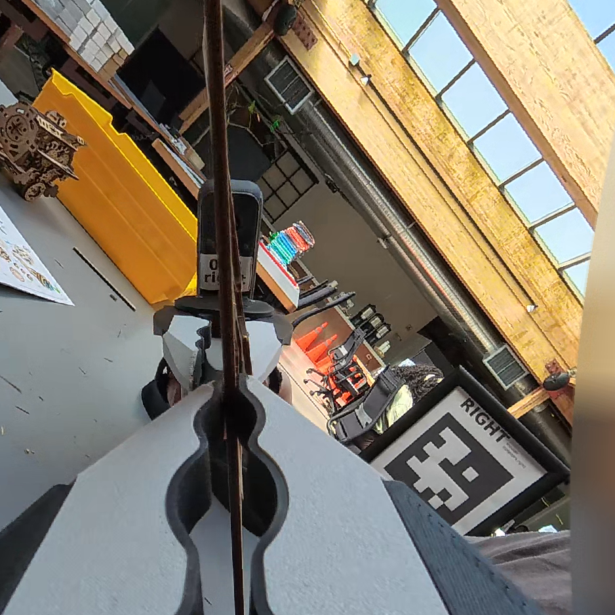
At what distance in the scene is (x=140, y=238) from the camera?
2.271 ft

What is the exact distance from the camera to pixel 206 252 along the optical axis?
0.401 meters

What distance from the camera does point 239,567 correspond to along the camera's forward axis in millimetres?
171

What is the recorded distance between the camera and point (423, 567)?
75 millimetres

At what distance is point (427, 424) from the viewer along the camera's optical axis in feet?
3.119

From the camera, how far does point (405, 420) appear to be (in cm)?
97.1

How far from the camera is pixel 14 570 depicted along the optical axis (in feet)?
0.217

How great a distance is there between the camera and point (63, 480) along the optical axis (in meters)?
0.280

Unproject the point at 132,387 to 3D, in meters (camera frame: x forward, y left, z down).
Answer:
(0.465, 0.160, 0.076)

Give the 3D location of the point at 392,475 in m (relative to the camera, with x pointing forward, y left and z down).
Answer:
(0.946, -0.155, 0.313)

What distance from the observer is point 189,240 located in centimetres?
68.8
